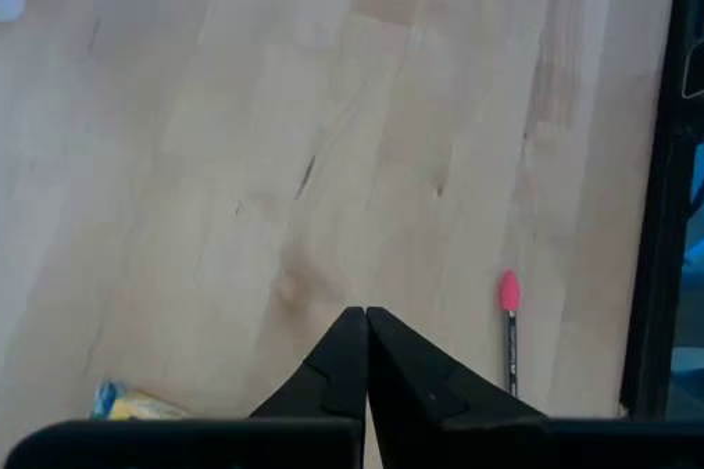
Prompt: Is the red-tipped pencil on the left or right of the gripper as seen in the photo?
Response: right

Prompt: How far does the TCP still need to travel forward to reach the level of the red-tipped pencil?
Response: 0.17 m

